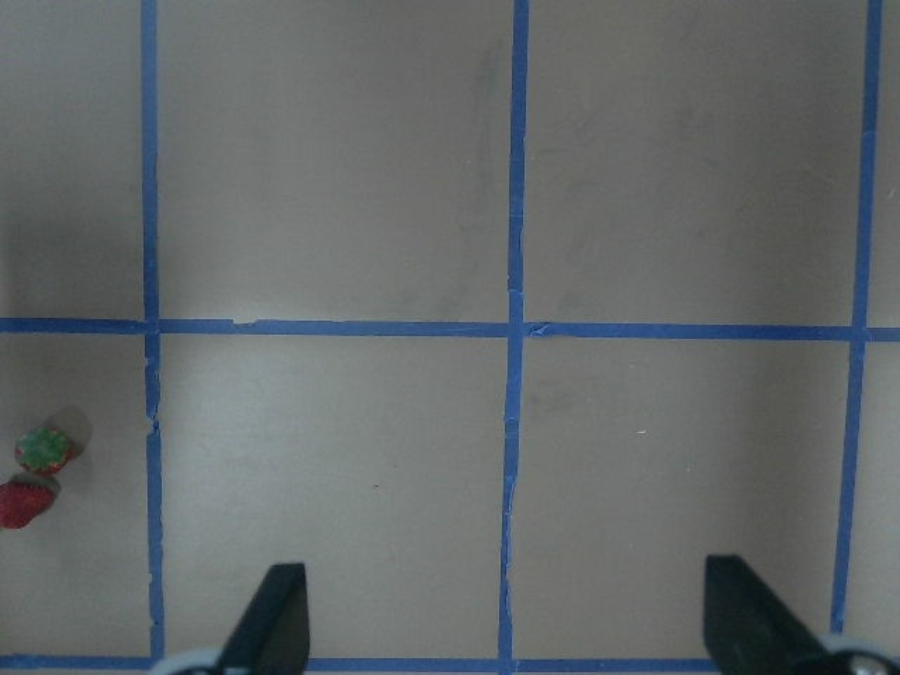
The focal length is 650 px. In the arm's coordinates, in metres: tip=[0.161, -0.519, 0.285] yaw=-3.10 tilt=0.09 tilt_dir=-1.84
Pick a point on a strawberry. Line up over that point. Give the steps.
Strawberry: at (23, 499)
Going straight down, the gripper lands at: (463, 417)
Error right in the picture ≈ -0.288 m
Error up in the picture ≈ -0.044 m
Picture right, in the arm's axes = (cos(yaw), sin(yaw)) = (cos(-3.10), sin(-3.10)) = (-0.999, -0.042)
Picture up, in the arm's axes = (-sin(yaw), cos(yaw)) = (0.042, -0.999)
Move = error right × picture right + error up × picture up = -0.288 × (-0.999, -0.042) + (-0.044) × (0.042, -0.999) = (0.286, 0.056) m
Target = tip + move = (0.161, -0.519) + (0.286, 0.056) = (0.447, -0.463) m
Distance to move = √(0.286² + 0.056²) = 0.291 m
Already lined up (within 0.02 m)? 0.291 ≥ 0.02, so no
